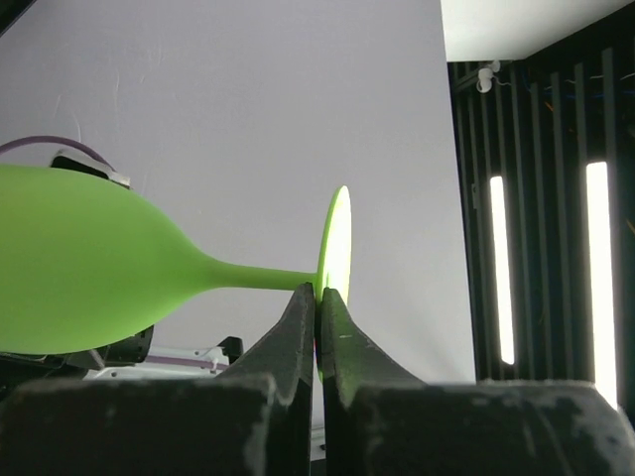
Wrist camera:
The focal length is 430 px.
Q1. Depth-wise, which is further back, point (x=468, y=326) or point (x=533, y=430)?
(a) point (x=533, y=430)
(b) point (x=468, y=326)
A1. b

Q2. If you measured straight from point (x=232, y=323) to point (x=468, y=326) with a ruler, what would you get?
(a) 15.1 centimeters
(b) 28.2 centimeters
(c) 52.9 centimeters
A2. c

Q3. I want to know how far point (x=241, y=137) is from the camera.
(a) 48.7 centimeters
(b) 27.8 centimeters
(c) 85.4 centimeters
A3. c

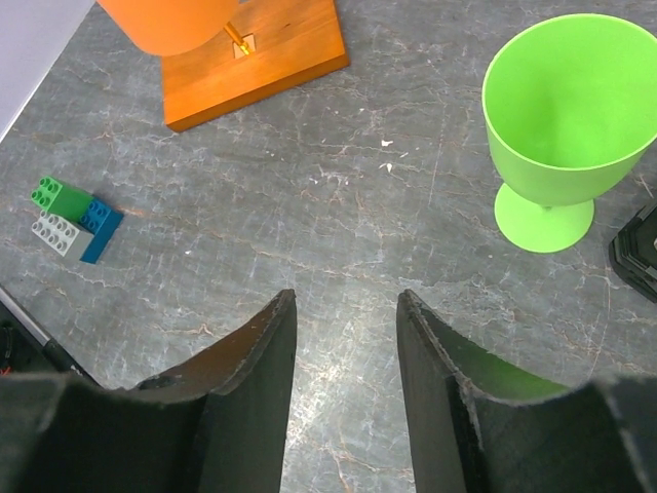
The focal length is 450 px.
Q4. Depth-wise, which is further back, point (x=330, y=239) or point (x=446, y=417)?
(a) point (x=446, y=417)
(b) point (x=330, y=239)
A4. b

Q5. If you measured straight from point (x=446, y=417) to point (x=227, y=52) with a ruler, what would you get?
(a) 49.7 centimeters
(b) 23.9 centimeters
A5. a

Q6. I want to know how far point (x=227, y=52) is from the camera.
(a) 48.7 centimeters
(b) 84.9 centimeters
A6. a

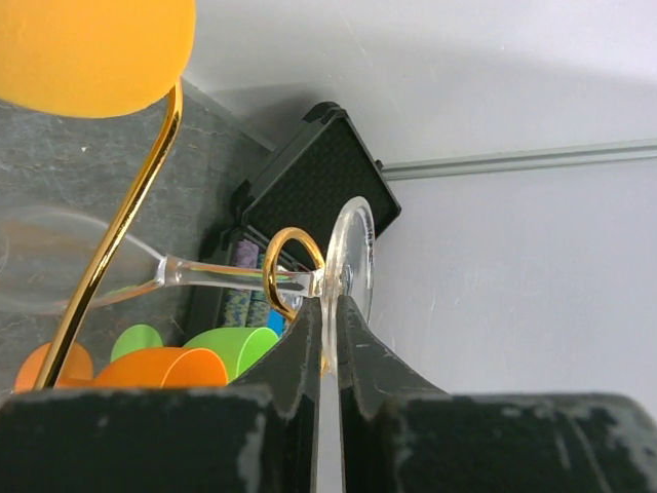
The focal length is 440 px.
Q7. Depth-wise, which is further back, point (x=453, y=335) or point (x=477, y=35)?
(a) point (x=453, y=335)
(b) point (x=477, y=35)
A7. a

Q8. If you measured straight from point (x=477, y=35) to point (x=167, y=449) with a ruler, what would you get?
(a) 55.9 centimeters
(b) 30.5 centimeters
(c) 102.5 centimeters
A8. a

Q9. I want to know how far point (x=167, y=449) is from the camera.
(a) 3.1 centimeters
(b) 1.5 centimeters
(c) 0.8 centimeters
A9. a

